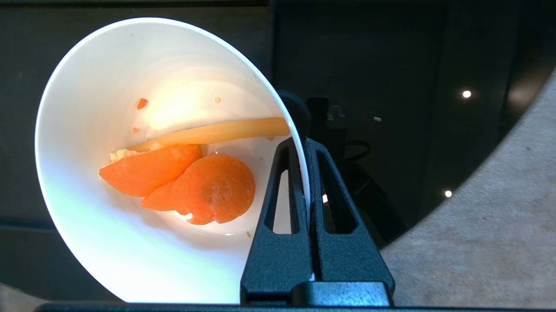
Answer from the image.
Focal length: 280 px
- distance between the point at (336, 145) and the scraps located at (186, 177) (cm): 17
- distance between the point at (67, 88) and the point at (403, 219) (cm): 28
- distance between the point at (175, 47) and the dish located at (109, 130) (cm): 6
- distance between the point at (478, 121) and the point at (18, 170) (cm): 50
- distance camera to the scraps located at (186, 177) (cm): 14
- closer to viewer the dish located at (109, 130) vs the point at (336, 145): dish located at (109, 130)
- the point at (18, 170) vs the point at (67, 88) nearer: point at (67, 88)
